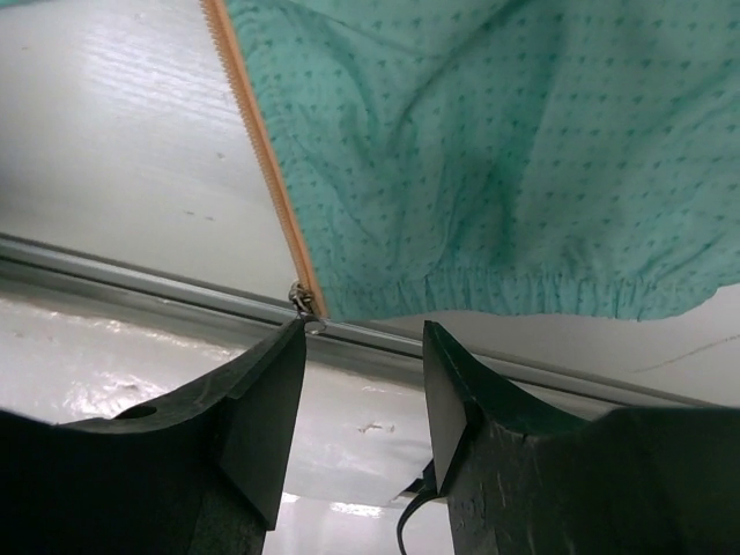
- If the metal zipper slider at (x=302, y=302) and the metal rail at (x=139, y=273) were both pushed rightward across the camera's view, which of the metal rail at (x=139, y=273) or the metal zipper slider at (x=302, y=302) would be in the lead?
a) the metal zipper slider
b) the metal rail
- a) the metal zipper slider
- If you listed the objects in the order a Hebrew reader scans a line, which comes last, the metal zipper slider at (x=302, y=302) or the metal rail at (x=139, y=273)?
a) the metal zipper slider
b) the metal rail
- b) the metal rail
